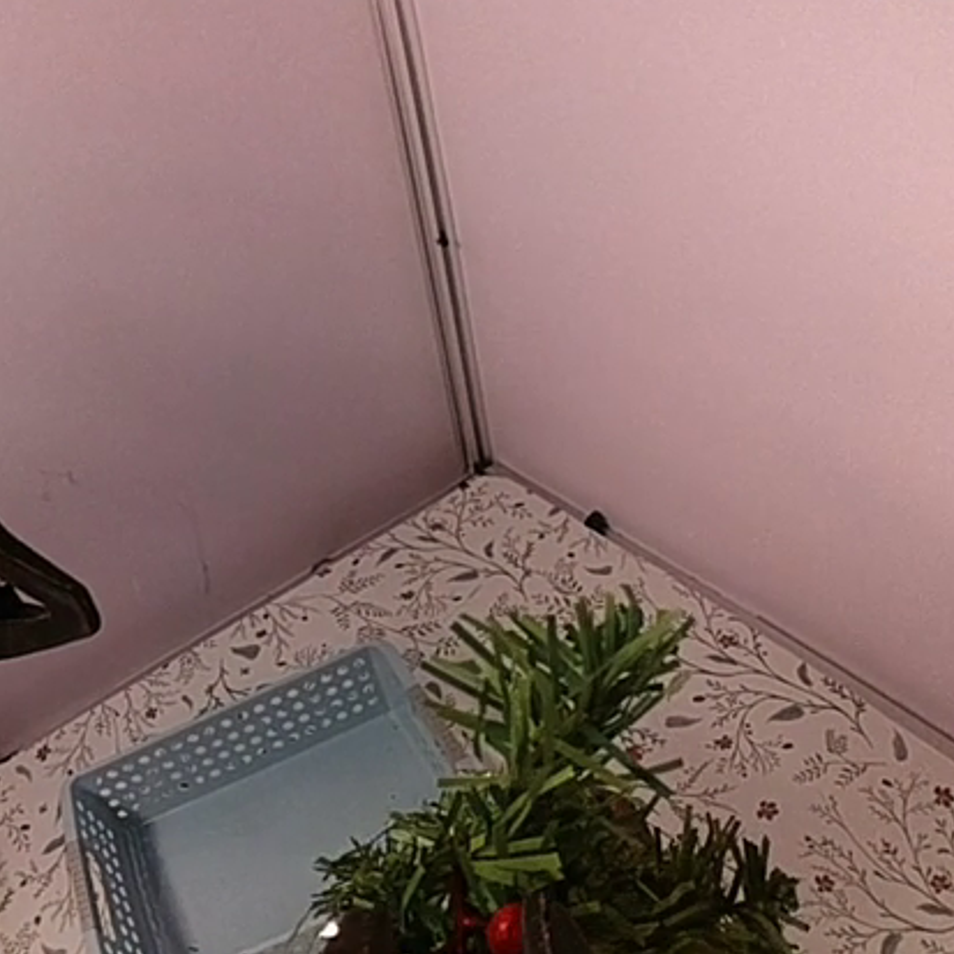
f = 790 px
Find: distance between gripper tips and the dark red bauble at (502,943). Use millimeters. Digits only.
12
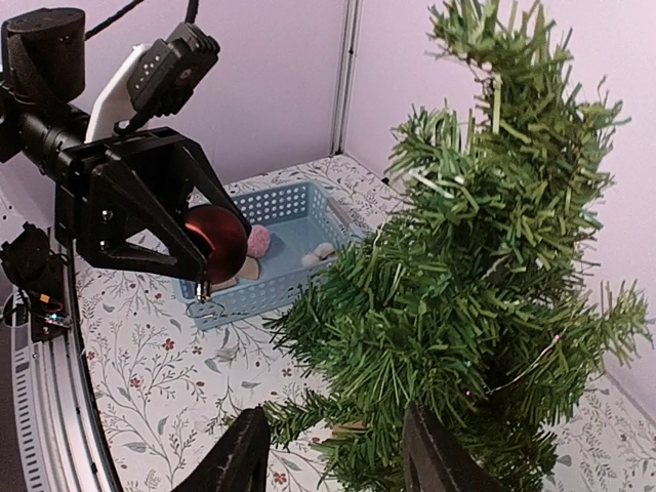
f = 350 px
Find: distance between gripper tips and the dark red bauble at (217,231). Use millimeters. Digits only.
125
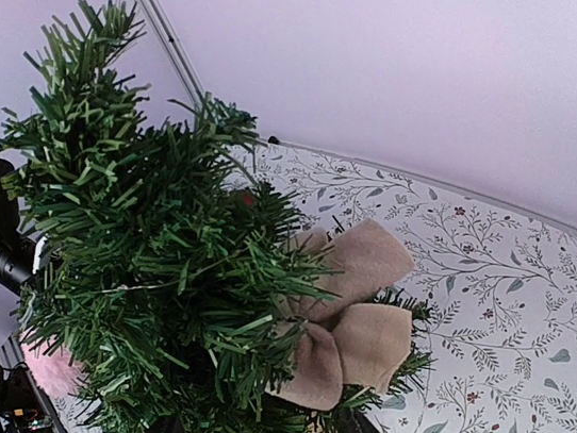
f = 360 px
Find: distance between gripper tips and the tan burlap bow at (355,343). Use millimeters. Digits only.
80
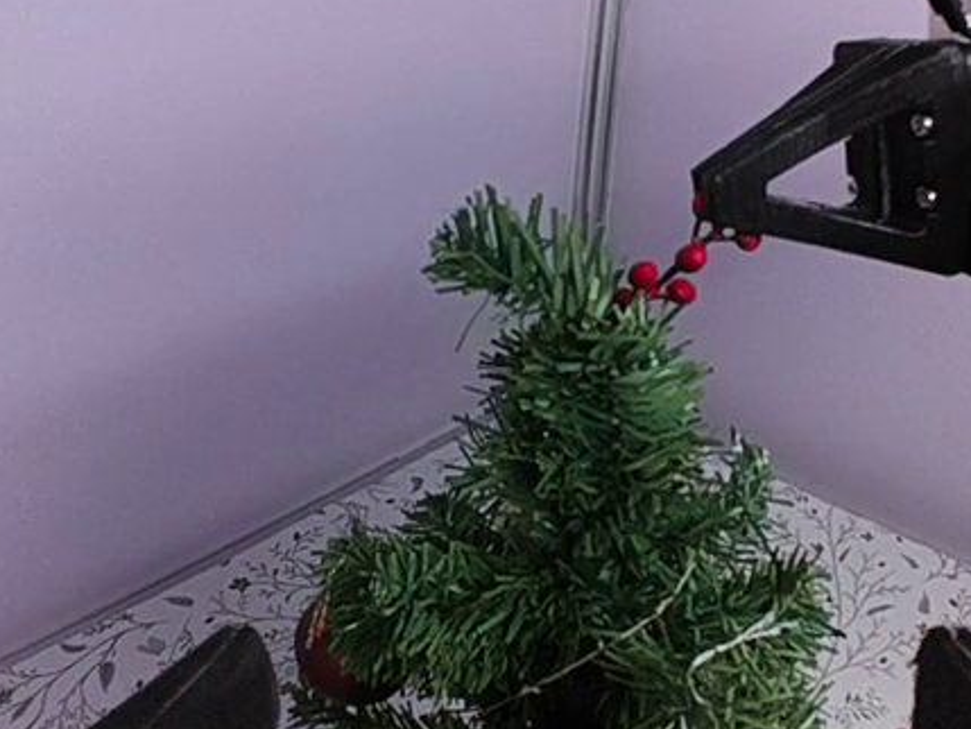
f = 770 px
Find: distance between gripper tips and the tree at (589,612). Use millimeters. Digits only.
138
